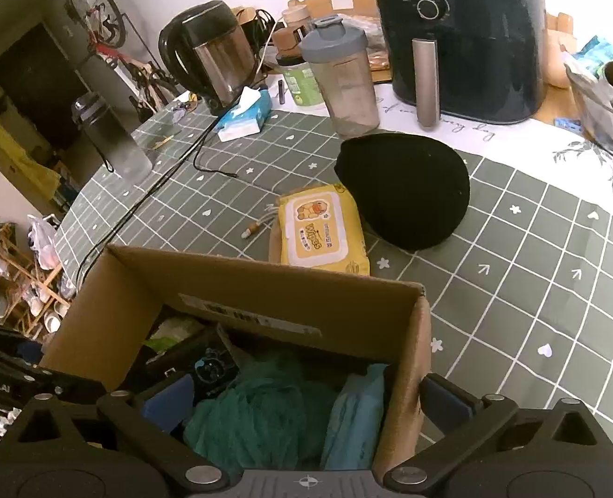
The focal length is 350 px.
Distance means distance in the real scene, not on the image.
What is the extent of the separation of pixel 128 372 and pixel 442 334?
0.972 feet

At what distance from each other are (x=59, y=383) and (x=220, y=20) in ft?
2.339

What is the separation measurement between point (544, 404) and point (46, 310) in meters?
2.154

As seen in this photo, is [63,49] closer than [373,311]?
No

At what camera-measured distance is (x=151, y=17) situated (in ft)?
4.974

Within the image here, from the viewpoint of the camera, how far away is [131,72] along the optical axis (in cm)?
174.2

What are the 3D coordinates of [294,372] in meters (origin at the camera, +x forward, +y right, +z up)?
(0.246, -0.009, -0.091)

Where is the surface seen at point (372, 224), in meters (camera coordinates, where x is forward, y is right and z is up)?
(0.366, 0.069, 0.027)

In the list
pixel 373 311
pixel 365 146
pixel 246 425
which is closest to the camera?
pixel 373 311

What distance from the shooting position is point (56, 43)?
113.57 inches

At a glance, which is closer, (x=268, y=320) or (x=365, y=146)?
(x=268, y=320)

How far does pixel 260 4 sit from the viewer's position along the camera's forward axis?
1031 mm

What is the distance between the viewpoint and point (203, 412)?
0.721 feet

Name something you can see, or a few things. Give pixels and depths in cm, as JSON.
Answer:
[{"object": "wipes pack", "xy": [319, 228], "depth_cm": 36.6}]

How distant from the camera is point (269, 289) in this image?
208 mm

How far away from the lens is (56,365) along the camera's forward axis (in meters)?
0.219

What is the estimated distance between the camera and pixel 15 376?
0.129 m

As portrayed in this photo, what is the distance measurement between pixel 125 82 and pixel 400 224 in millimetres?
2350
